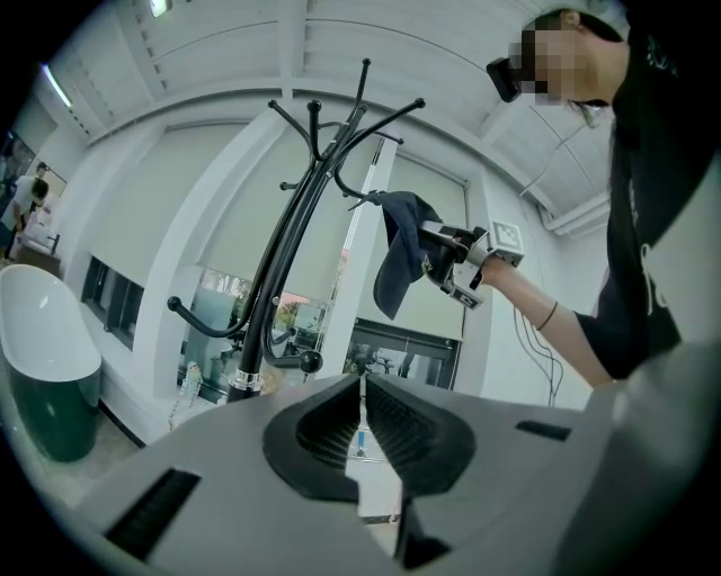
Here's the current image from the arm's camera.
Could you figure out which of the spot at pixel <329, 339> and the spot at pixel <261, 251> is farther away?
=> I'd go with the spot at pixel <261, 251>.
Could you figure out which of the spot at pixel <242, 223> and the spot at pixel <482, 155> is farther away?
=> I'd go with the spot at pixel <482, 155>.
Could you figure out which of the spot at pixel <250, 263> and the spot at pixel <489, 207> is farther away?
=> I'd go with the spot at pixel <489, 207>.
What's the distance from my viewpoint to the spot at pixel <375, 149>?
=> The spot at pixel <375, 149> sits about 1.097 m away.
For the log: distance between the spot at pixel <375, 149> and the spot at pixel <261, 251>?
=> Roughly 1.127 m.
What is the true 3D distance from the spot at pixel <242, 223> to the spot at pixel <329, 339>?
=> I'd say 0.798 m.
